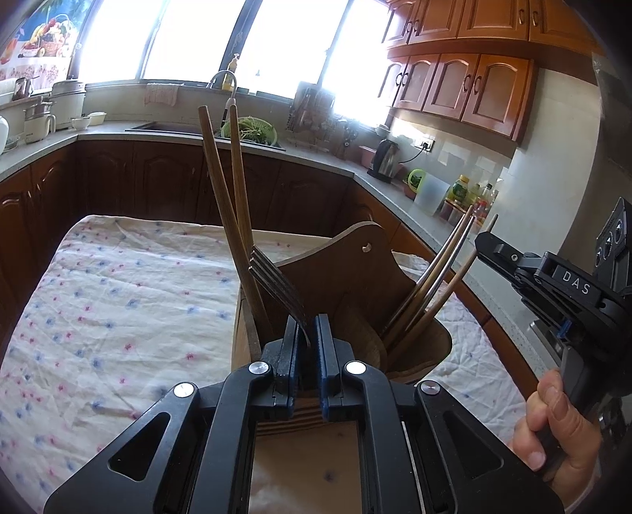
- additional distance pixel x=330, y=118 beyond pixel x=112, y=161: 496 mm
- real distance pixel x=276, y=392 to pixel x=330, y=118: 1530 mm
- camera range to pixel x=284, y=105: 1341 mm
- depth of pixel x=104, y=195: 875 mm
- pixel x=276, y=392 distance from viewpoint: 72 mm
